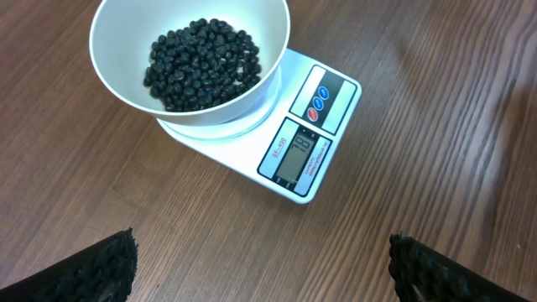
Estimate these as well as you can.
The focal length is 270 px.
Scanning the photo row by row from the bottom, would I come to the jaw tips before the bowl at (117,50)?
Yes.

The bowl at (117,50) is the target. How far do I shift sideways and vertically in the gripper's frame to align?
The gripper should go 13.7cm to the left and 4.7cm up.

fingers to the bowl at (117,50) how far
24.0cm in a straight line.

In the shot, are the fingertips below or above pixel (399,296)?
In the shot, the fingertips are above pixel (399,296).

